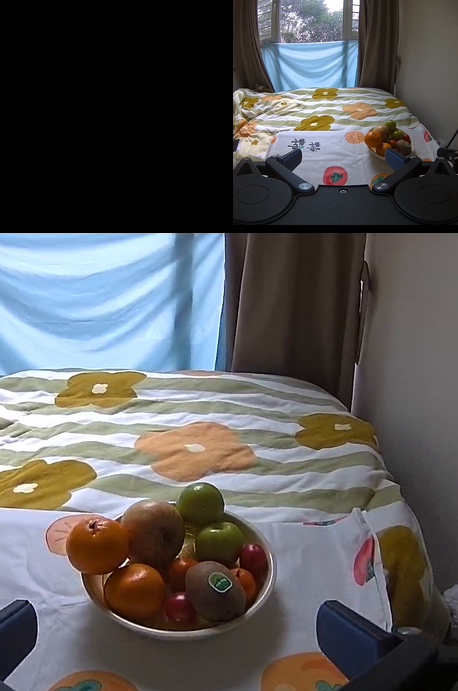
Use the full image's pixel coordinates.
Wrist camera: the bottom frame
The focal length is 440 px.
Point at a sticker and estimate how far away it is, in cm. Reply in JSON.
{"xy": [219, 583], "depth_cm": 38.5}
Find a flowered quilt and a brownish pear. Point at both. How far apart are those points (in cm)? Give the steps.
Flowered quilt: at (109, 434), depth ≈ 112.3 cm
Brownish pear: at (154, 533), depth ≈ 44.2 cm
Offset across the image ≈ 25.1 cm
Depth offset = 112.3 − 44.2 = 68.1 cm
Distance = √(offset across the image² + depth offset²) = √(25.1² + 68.1²) = 72.6 cm
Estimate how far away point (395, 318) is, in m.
1.15
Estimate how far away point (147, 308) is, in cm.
162.7
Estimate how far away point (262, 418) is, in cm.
120.4
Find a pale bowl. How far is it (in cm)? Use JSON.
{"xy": [265, 575], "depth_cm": 44.0}
